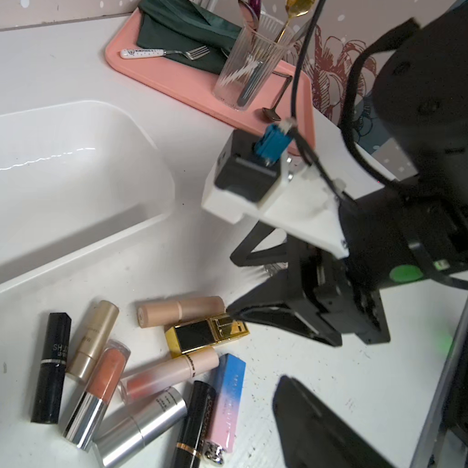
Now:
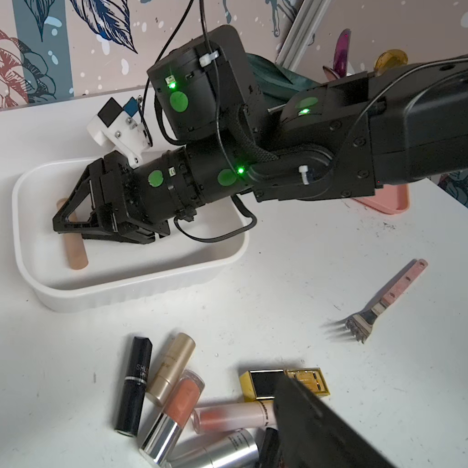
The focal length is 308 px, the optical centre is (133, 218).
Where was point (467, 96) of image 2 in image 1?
moved
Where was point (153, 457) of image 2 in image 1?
[76, 442]
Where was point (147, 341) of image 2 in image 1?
[65, 316]
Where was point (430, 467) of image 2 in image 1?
[333, 382]
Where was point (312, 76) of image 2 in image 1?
[229, 16]
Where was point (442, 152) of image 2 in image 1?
moved
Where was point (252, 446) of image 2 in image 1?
[180, 403]
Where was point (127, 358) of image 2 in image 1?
[42, 338]
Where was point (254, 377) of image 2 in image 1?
[178, 331]
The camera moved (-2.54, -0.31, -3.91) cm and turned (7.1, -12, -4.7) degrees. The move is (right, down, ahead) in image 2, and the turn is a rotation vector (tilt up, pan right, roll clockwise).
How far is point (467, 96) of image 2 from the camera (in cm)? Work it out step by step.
Same point in image 1: it moved, so can't triangulate
Depth by eye ≈ 14.4 cm
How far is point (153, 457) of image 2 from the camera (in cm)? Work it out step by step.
Same point in image 1: (76, 442)
Lens distortion: small, but non-square pixels can throw off triangulation
Depth by eye ≈ 24.6 cm
